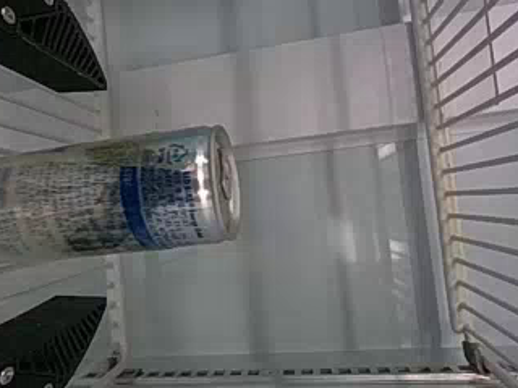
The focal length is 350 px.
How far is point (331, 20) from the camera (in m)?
0.313
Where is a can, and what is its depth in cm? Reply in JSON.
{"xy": [133, 194], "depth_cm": 13.9}
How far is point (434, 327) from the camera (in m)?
0.285
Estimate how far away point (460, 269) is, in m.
0.263
